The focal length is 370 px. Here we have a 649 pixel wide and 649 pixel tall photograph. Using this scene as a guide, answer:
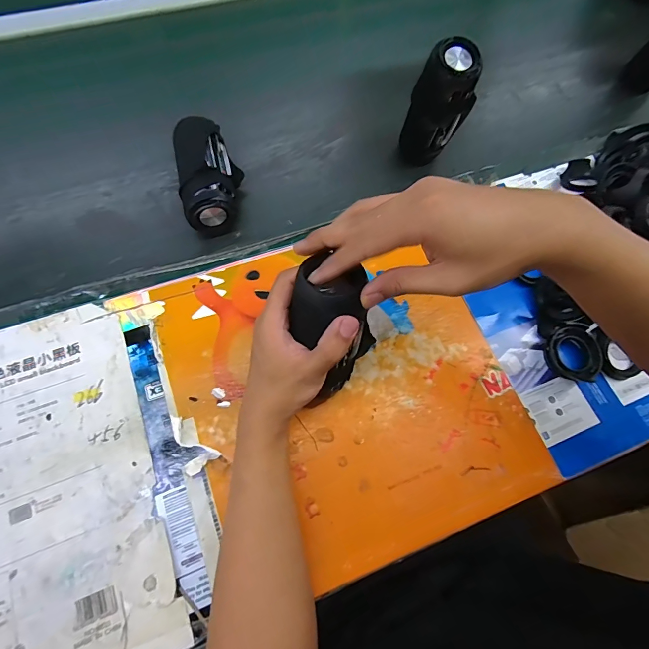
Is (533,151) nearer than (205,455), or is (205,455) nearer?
(205,455)

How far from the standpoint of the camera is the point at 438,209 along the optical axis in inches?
9.23

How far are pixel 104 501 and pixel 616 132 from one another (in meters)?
0.843

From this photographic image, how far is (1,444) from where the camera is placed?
382mm

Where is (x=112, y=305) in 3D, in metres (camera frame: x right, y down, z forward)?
(-0.252, -0.023, 0.441)

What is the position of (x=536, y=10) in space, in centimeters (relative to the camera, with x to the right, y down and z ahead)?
(48.1, -71.2, 84.0)

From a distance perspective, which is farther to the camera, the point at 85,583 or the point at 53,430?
the point at 53,430

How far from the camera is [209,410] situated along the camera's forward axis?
407 mm

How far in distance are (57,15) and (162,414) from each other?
0.825 m

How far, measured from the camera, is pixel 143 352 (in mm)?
426

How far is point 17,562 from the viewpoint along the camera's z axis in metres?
0.350

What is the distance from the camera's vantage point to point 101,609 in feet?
1.120

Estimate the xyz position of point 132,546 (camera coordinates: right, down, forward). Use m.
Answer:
(-0.187, 0.215, 0.360)

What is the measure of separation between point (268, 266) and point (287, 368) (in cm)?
19.6

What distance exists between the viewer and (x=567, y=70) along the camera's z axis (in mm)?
678

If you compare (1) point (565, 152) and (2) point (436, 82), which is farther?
(1) point (565, 152)

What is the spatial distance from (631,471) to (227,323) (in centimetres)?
66.2

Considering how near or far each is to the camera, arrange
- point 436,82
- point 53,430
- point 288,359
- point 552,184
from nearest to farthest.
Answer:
point 288,359 < point 53,430 < point 436,82 < point 552,184

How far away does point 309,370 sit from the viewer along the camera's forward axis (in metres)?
0.311

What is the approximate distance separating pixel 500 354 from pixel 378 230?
28.7 cm

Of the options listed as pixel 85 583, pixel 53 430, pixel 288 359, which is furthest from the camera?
pixel 53 430

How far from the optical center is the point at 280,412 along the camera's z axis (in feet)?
1.068

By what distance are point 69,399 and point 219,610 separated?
0.265 metres
